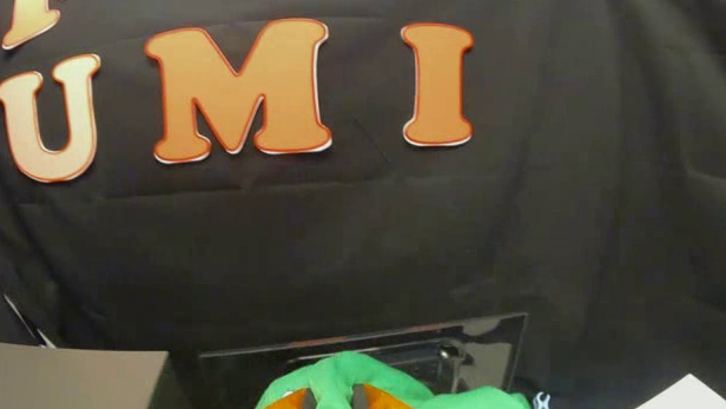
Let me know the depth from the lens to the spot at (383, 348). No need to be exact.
38 cm
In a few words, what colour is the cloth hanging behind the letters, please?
Black
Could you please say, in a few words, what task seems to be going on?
Handling a soft green item
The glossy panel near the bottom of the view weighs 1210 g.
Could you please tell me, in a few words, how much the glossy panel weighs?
1210 g
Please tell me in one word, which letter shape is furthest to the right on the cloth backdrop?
I
